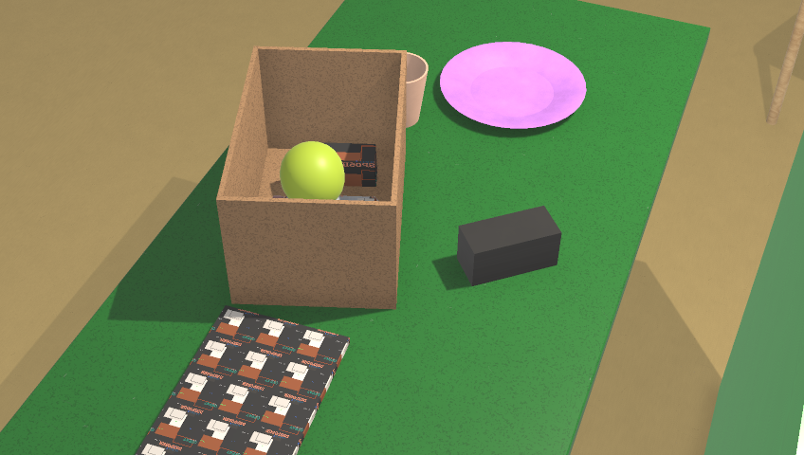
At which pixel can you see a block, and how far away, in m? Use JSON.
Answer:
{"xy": [508, 245], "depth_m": 1.328}

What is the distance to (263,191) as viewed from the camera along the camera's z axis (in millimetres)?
1476

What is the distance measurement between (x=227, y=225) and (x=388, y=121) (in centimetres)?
34.6

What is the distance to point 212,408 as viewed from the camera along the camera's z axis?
3.960 ft

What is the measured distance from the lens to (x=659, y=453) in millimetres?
2204

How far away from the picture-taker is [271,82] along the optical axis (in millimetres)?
1465

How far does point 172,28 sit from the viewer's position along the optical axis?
330.1 centimetres

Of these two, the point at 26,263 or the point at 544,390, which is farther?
the point at 26,263

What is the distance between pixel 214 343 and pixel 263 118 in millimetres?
357

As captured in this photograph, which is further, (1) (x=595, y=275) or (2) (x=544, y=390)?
(1) (x=595, y=275)

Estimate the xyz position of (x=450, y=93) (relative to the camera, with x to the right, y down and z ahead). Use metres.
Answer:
(0.072, -0.198, 1.618)

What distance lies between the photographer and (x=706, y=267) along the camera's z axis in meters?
2.583

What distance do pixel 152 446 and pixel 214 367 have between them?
0.121 meters

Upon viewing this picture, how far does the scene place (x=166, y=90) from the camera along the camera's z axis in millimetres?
3077

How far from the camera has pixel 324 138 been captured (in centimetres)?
152.7

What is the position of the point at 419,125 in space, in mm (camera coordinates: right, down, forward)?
(25, -147, 1587)

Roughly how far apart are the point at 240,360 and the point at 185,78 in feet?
6.555

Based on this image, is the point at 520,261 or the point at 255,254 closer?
the point at 255,254
